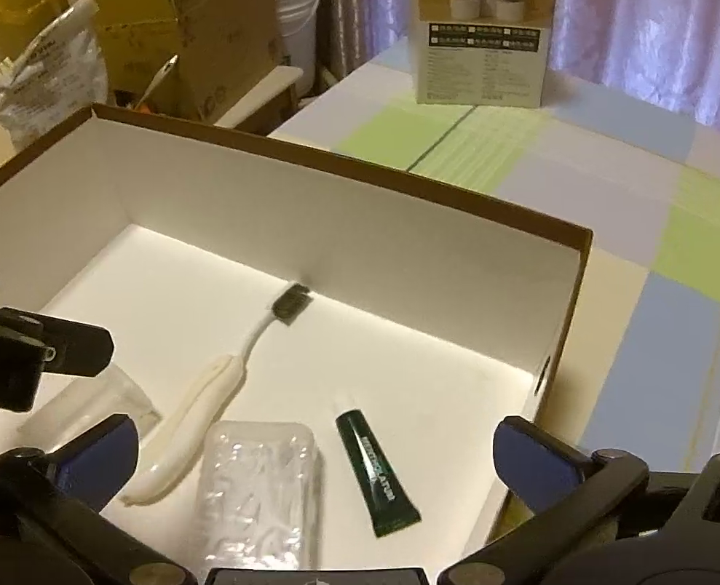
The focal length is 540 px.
Which object lies further away from the lens, pixel (412, 102) or pixel (229, 348)? Answer: I'd go with pixel (412, 102).
Next, the distance between pixel (229, 348) and pixel (412, 102). Answer: 326mm or so.
how far is it pixel (540, 327) to pixel (309, 435) Answer: About 135mm.
What is the distance between the camera and pixel (309, 435)? Answer: I'd estimate 269mm.
Measure pixel (694, 351) to pixel (530, 319), straight line. Answer: I'd say 144mm.
Which is at a greater distance from the camera, pixel (540, 327) or pixel (129, 40)? Answer: Farther: pixel (129, 40)
Pixel (694, 351) is how far from the camera? Answer: Estimated at 321mm.
What's the camera depth reading for pixel (530, 319)? Answer: It's 285mm away.
